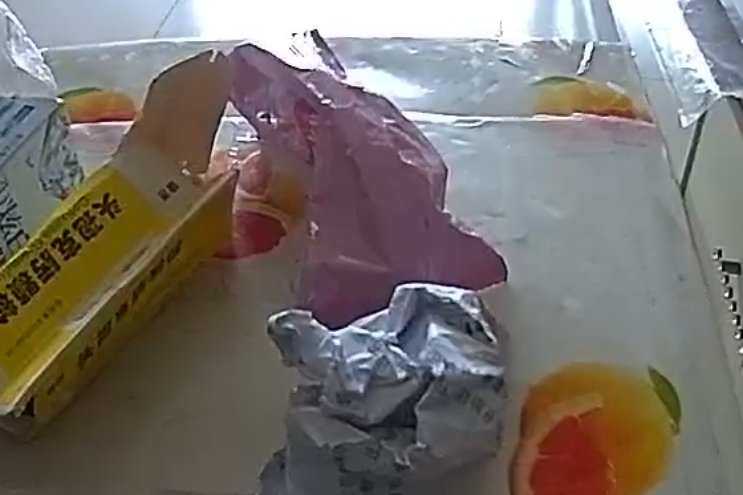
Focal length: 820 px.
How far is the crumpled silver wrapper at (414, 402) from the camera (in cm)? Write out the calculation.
Physical size: about 5.8 cm
Endpoints: (284, 422), (505, 389)
Size in the image = sqrt((505 - 284)^2 + (422 - 389)^2) = 223 px
Depth = focal length * physical size / size in the image = 820 * 5.8 / 223 = 21.3 cm
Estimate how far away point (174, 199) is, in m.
0.291
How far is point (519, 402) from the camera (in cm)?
25.4
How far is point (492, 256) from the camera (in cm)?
27.9
